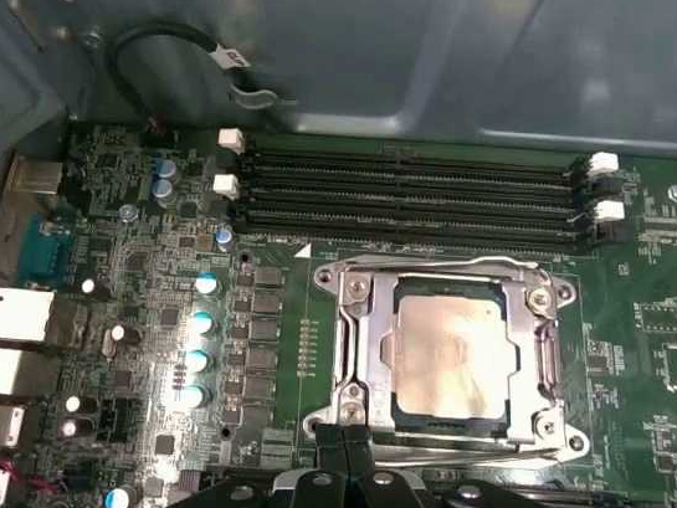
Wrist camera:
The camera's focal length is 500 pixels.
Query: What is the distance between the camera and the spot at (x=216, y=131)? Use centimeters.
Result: 21.0 centimeters
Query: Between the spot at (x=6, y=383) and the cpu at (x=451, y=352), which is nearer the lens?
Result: the spot at (x=6, y=383)
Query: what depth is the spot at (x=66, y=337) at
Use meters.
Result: 0.170 meters
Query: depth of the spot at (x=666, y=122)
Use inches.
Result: 7.8 inches
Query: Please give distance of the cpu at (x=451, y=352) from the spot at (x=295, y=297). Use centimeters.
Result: 6.1 centimeters
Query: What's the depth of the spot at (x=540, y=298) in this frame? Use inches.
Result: 7.5 inches
